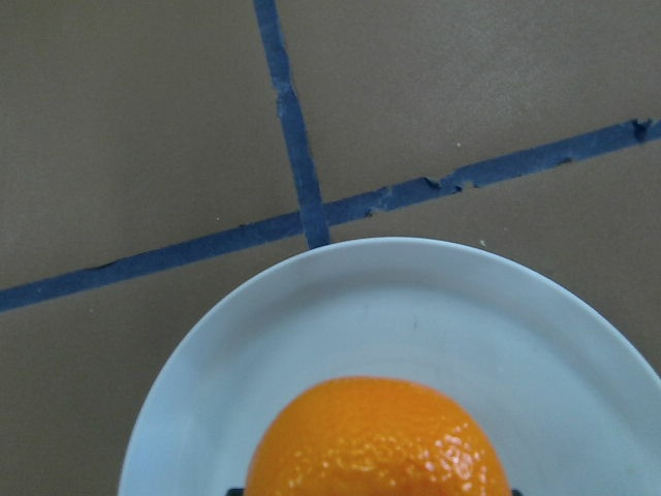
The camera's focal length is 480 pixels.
**In this picture, how far from the camera is the spot at pixel [183, 225]?
A) 20.2 centimeters
B) 9.5 centimeters**
A

**Please tell me the depth of the spot at pixel [357, 405] as seen from the camera.
A) 12.9 centimeters
B) 27.4 centimeters
C) 58.3 centimeters**
A

**Range to the spot at pixel [588, 280]?
A) 10.4 centimeters
B) 4.0 centimeters
C) 6.5 centimeters
D) 16.7 centimeters**
D

**Can you measure the spot at pixel [357, 405] to the spot at pixel [183, 225]?
A) 5.7 centimeters
B) 11.4 centimeters
C) 8.1 centimeters
D) 16.2 centimeters**
B

**Quick one: depth of the spot at pixel [620, 249]?
A) 9.1 centimeters
B) 16.7 centimeters**
B

**Compute the depth of the spot at pixel [68, 328] in camera coordinates.
A) 20.3 centimeters
B) 4.9 centimeters
C) 10.0 centimeters
D) 41.2 centimeters**
A

**From where this photo was taken, how far away is the spot at pixel [377, 157]?
A) 9.6 centimeters
B) 19.2 centimeters
C) 4.8 centimeters
D) 2.4 centimeters**
B

**What's the camera's distance to the spot at pixel [432, 318]?
A) 33.1 centimeters
B) 17.0 centimeters**
B

